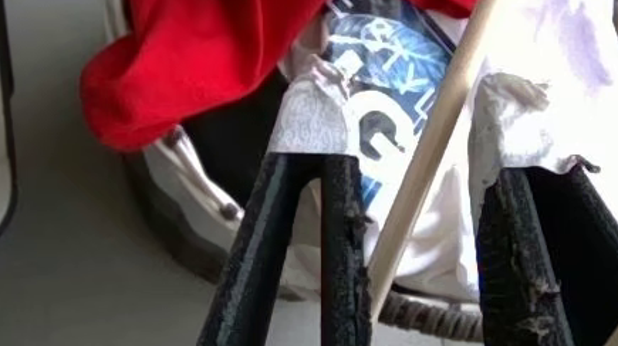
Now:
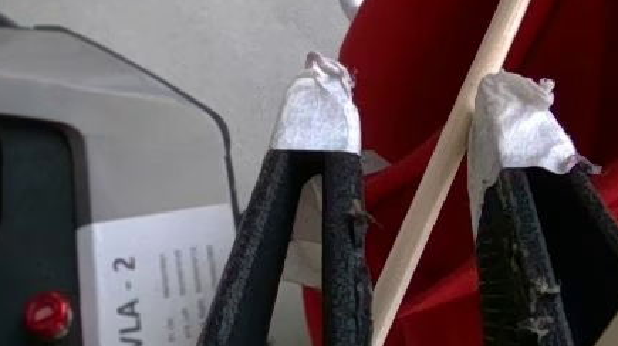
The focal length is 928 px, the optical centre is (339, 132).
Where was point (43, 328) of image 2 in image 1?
out of view
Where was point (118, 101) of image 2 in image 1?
out of view
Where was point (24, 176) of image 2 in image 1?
out of view
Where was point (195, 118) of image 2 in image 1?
out of view
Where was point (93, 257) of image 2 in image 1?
out of view
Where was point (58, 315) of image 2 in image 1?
out of view
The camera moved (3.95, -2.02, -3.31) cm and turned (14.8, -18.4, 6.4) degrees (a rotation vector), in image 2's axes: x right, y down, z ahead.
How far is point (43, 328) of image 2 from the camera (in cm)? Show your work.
In image 1: out of view, so can't triangulate
Estimated depth ≈ 55.5 cm
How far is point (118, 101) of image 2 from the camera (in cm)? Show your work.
In image 1: out of view, so can't triangulate
Estimated depth ≈ 63.4 cm
